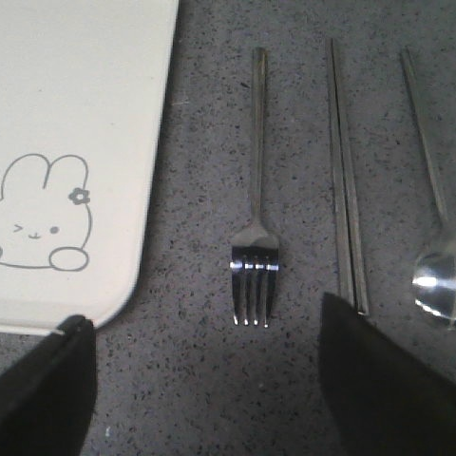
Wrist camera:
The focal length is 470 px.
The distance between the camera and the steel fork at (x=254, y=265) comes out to nine inches.
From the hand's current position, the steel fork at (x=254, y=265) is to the right.
